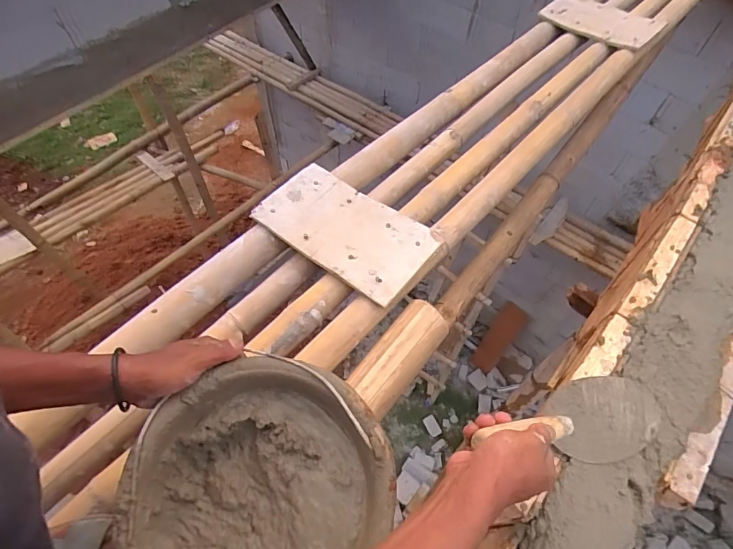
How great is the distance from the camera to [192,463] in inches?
18.56

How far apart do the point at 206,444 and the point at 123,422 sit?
0.220 metres

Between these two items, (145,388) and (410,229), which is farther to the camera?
(410,229)

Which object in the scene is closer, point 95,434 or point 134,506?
point 134,506

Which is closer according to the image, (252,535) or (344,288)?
(252,535)

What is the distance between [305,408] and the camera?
487mm

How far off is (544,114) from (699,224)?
42.8 cm

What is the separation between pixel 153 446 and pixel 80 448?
245 millimetres

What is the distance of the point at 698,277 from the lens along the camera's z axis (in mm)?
651

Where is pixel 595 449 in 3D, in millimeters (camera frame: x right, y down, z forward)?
(264, 202, 505)

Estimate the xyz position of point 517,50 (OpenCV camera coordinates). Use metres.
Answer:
(0.401, -0.594, 1.161)

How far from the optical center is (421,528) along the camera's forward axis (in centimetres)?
32.2

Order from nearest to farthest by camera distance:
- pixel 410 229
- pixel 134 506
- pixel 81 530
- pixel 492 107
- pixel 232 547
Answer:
pixel 134 506, pixel 232 547, pixel 81 530, pixel 410 229, pixel 492 107

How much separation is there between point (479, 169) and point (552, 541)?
2.179 ft

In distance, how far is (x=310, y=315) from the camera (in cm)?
69.2

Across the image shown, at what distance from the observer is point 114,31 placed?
229.6 centimetres

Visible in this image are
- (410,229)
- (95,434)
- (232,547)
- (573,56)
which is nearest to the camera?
(232,547)

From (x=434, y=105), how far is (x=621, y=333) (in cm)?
63.3

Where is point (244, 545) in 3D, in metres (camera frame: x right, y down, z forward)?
(-0.124, 0.274, 0.443)

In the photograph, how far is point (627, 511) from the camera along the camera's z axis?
477 millimetres

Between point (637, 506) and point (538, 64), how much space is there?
40.45 inches

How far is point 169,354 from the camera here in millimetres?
437

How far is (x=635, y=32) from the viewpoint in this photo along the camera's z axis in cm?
114.5
